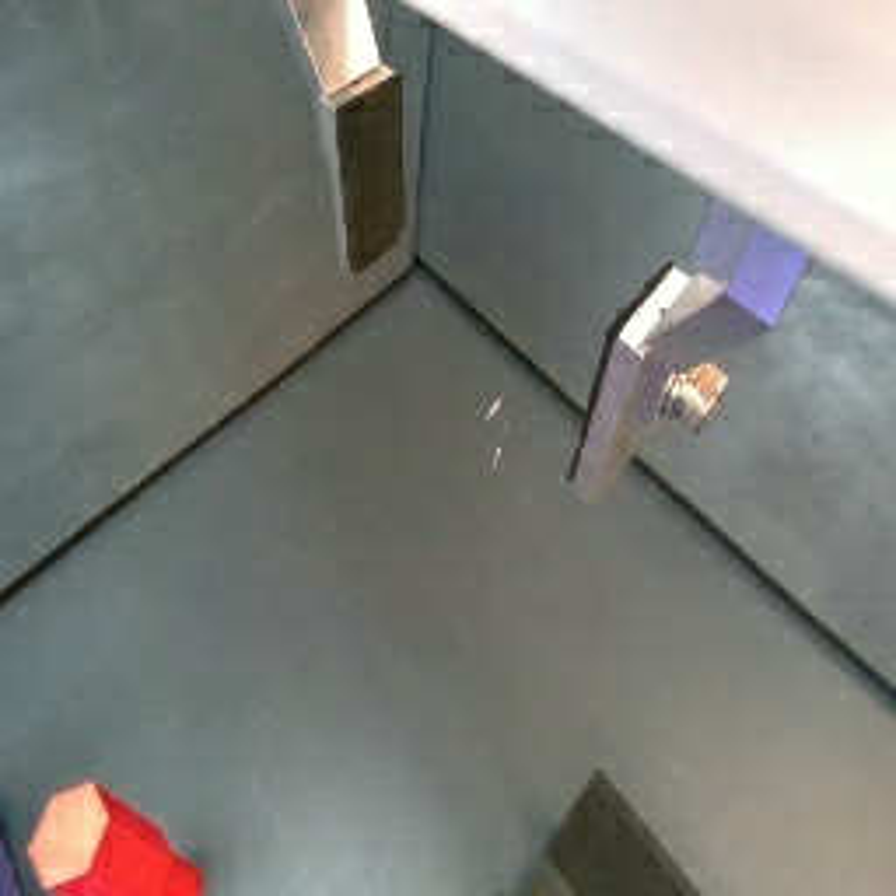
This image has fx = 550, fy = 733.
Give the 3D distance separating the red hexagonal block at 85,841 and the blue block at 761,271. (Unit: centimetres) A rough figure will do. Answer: Around 21 cm
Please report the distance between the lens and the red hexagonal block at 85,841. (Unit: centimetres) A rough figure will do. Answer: Around 16 cm
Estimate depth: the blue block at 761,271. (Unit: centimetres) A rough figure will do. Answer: Around 9 cm
